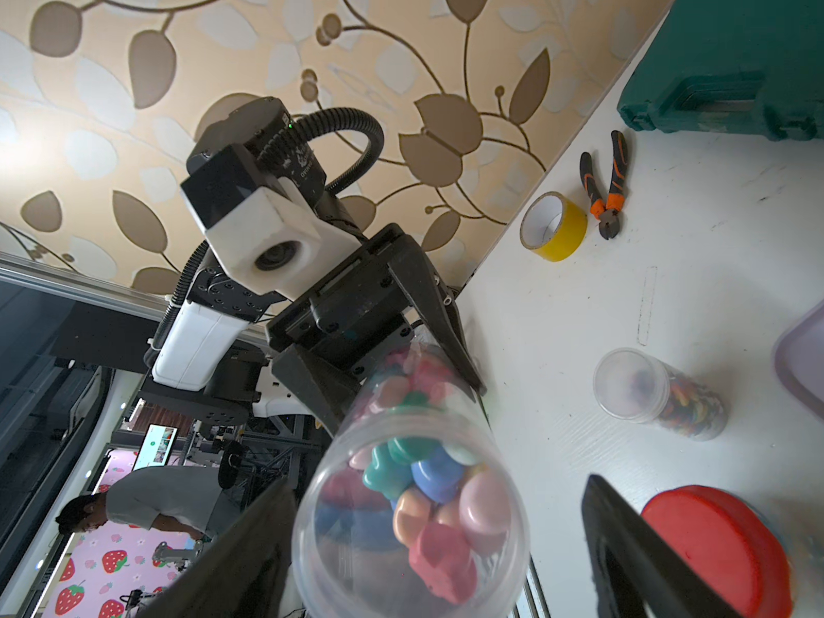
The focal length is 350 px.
- horizontal and vertical TCP correction for the red lid at (704, 522) (cm; use signs: + is right and up): [16.1, -11.2]
- the green case at (790, 69) offset left or right of the fingertips (cm; positive means right): 31.2
- the green case at (790, 69) ahead of fingertips along the gripper's pointing direction (cm): 29.4
